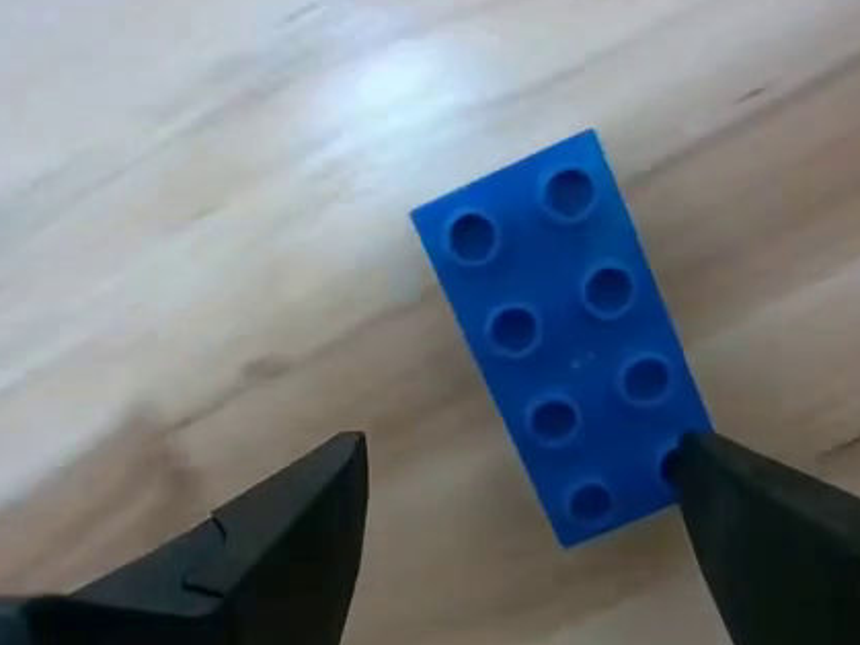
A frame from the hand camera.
The blue block at (528,237) is located 3.7 cm from the end effector's fingertips.
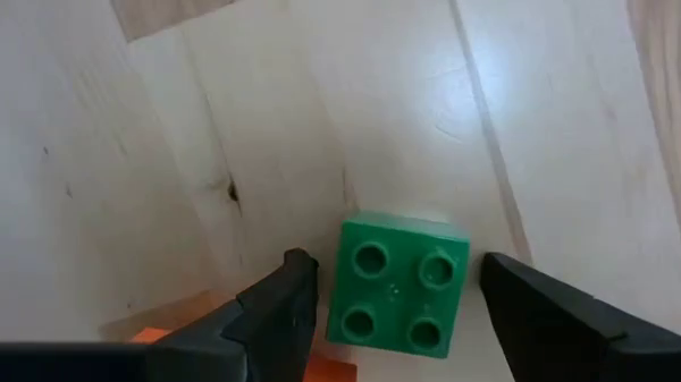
The green block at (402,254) is located 2.5 cm from the end effector's fingertips.
